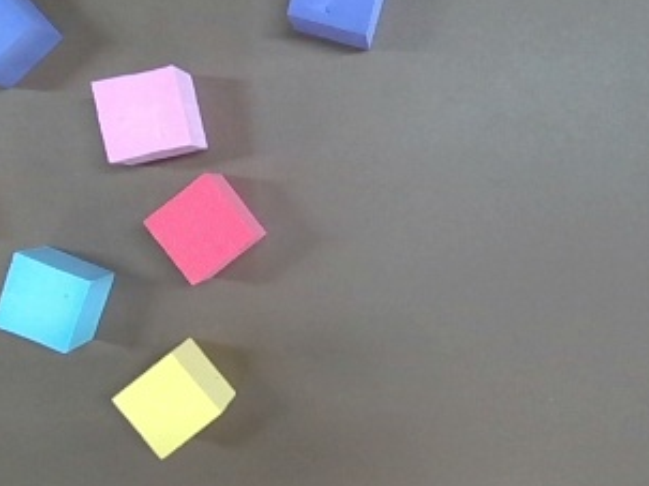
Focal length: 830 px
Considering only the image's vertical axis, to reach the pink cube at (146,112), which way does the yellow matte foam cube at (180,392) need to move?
Up
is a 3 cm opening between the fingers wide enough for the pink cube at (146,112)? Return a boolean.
False
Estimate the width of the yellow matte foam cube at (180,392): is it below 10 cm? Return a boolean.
True
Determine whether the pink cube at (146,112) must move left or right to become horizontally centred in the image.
Right
